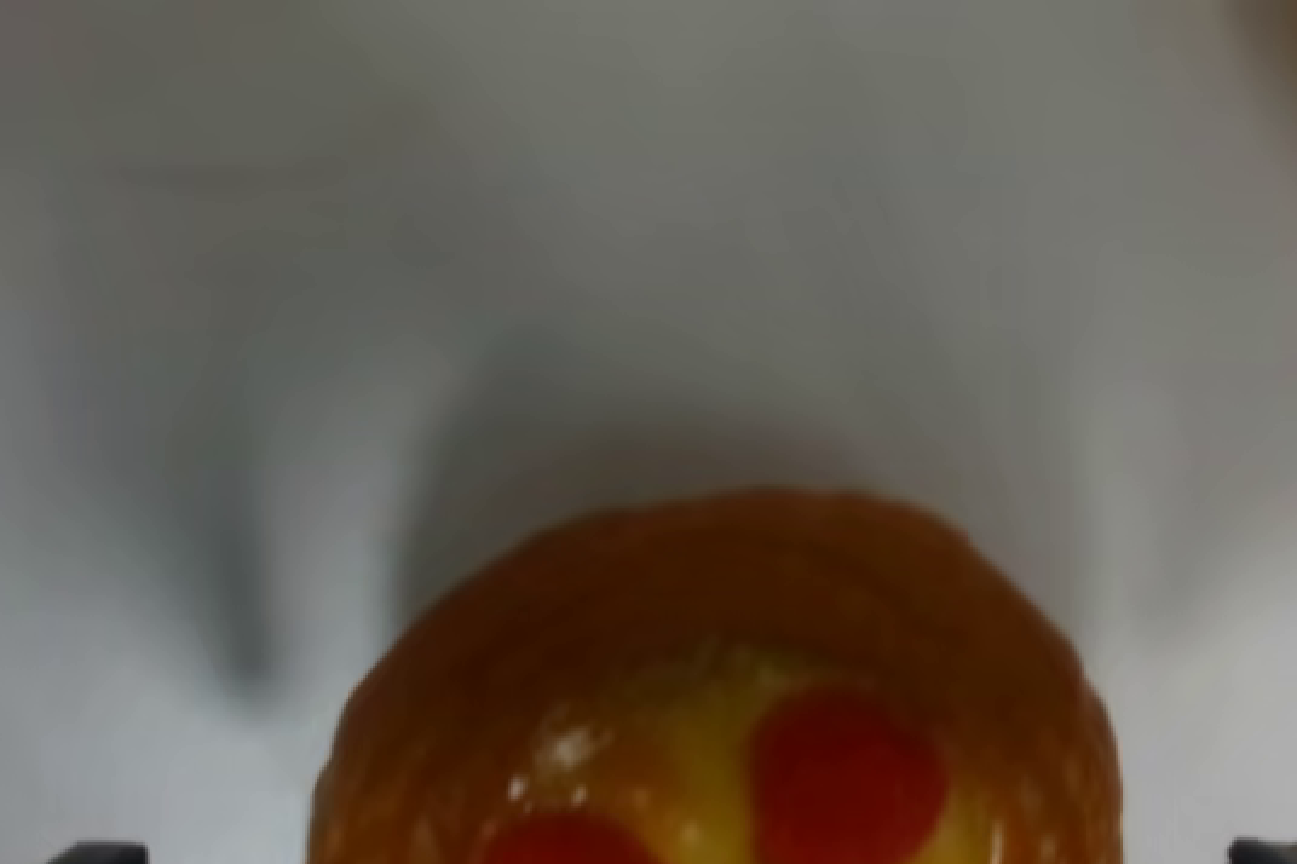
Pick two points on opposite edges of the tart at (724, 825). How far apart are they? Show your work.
Physical size ≈ 6.7 cm
Endpoints: (310, 825), (1119, 825)
Size in pixels = 1119 - 310 = 809 px
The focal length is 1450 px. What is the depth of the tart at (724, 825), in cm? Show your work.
Distance from the camera = focal length * physical size / size in pixels = 1450 * 6.7 / 809 = 12.0 cm
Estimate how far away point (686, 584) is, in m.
0.114
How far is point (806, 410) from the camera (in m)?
0.131
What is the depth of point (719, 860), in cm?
11.7
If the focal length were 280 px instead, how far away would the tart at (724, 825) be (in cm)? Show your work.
Distance from the camera = focal length * physical size / size in pixels = 280 * 6.7 / 809 = 2.3 cm
